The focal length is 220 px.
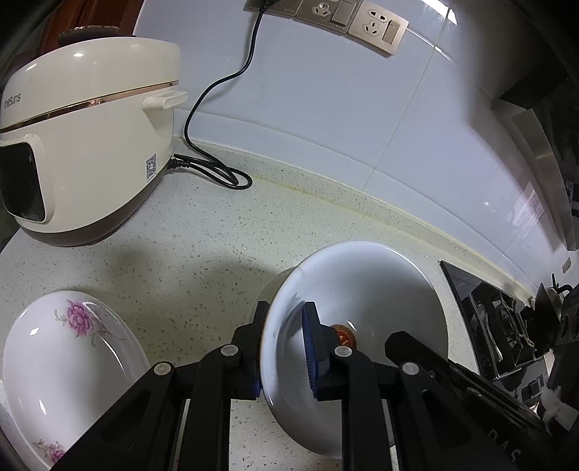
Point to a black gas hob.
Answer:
[499,326]

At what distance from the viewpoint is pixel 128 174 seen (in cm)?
18.0

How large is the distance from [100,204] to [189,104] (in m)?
0.265

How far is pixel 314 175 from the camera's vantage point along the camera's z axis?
1.284ft

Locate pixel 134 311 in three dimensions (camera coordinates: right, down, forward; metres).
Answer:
(-0.139, 0.058, 0.164)

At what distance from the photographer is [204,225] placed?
10.69 inches

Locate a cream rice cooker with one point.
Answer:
(86, 144)

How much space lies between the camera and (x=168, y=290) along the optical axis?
0.193 metres

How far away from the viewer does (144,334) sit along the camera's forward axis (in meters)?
0.154

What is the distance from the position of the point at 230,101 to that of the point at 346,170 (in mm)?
244

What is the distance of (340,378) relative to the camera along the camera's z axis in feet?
0.222

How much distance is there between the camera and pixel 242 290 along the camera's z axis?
224mm

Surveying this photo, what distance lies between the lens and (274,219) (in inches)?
12.79

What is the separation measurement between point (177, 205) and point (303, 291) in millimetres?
248

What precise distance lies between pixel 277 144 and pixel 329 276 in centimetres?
32.1

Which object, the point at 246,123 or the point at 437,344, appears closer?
the point at 437,344

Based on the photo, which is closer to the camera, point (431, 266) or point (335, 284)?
point (335, 284)

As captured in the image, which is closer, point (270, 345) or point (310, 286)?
point (270, 345)

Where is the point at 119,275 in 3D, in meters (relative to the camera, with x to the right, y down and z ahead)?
(-0.171, 0.028, 0.180)
